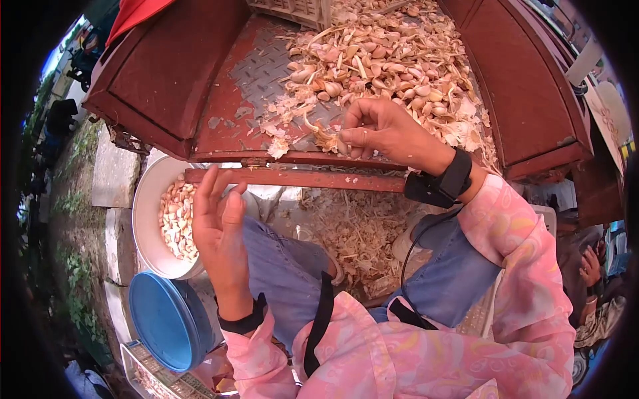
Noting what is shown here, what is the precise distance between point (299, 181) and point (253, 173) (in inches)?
2.93

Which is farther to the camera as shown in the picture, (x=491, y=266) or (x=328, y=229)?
(x=328, y=229)

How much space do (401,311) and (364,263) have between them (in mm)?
334

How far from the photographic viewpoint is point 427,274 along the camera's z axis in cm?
33.6

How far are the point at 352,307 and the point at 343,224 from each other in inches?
12.43

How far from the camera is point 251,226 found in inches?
14.10

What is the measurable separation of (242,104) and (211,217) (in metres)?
0.242

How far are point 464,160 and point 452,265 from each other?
192 mm

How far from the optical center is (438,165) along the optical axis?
0.191 metres

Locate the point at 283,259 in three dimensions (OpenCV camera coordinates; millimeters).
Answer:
(-83, 105, 373)

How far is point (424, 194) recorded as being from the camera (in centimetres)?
23.5

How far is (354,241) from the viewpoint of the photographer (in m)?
0.650

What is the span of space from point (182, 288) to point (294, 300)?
1.103 ft

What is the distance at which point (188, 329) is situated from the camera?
346 mm

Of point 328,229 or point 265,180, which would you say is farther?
point 328,229

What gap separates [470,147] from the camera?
0.971 ft

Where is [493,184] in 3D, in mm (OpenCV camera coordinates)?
(185, -22, 174)

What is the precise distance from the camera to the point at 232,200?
0.189 metres

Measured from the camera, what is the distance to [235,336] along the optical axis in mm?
189

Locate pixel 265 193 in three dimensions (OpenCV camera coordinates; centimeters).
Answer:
(-23.9, -3.7, 76.2)
